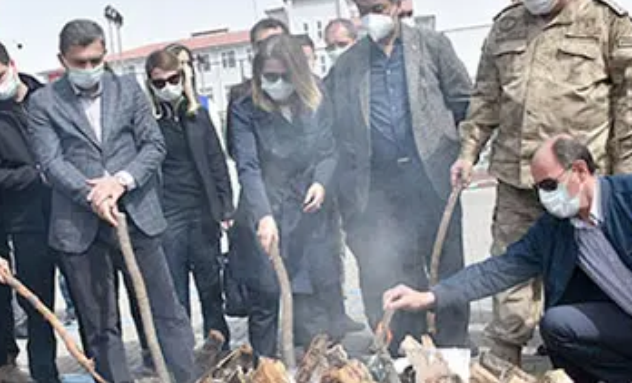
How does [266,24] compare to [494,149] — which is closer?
[494,149]

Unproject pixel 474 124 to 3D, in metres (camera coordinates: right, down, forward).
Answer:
(0.91, -0.38, 5.09)

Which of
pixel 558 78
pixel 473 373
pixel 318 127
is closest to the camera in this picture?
pixel 473 373

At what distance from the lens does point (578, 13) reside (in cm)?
466

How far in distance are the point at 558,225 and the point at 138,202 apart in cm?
235

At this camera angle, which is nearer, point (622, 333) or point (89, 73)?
point (622, 333)

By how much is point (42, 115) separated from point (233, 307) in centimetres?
172

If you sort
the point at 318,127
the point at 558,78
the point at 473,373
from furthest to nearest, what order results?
1. the point at 318,127
2. the point at 558,78
3. the point at 473,373

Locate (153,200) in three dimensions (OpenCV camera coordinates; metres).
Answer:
(-0.96, 0.05, 5.14)

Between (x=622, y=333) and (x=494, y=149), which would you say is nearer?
(x=622, y=333)

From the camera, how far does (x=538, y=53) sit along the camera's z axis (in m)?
4.70

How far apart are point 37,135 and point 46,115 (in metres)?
0.12

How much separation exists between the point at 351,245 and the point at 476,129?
1271 mm

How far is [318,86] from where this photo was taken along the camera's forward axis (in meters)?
5.61

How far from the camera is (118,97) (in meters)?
5.06

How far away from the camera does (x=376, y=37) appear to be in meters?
5.31

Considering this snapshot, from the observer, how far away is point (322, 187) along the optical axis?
17.6 feet

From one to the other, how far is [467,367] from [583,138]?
1.50 metres

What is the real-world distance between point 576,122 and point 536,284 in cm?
92

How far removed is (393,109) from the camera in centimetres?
544

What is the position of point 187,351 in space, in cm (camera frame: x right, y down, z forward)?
(-78, 97, 524)

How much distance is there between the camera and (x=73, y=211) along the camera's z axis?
4.89 m

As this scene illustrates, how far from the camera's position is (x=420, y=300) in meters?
4.02
